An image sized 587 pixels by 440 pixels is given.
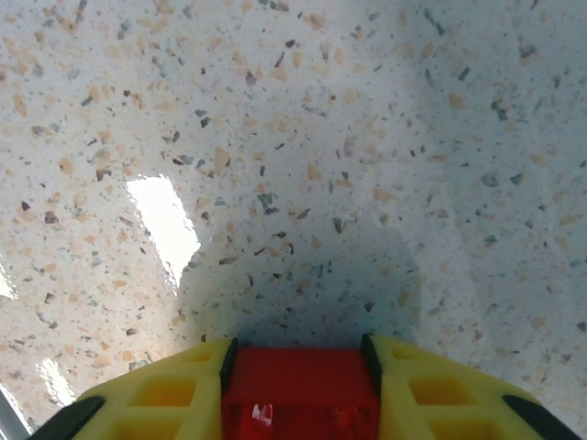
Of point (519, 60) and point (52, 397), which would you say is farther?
point (52, 397)

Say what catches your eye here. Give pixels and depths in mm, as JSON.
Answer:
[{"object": "whole red brick", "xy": [299, 390], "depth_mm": 75}]

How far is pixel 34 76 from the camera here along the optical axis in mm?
79

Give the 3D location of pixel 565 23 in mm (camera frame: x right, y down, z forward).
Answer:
(58, -43, 76)

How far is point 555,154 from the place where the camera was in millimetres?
82

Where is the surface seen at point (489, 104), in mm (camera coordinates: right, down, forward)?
(44, -27, 80)

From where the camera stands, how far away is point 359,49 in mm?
77

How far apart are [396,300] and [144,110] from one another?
0.248 feet

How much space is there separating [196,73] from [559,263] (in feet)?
0.321

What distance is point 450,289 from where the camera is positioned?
3.54 inches

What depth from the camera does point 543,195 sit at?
3.32 inches

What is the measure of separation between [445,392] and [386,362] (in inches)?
0.49

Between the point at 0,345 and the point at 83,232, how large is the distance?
41 millimetres

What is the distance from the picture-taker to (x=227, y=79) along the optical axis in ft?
0.259

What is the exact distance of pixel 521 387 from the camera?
0.094m

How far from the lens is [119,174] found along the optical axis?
84 millimetres
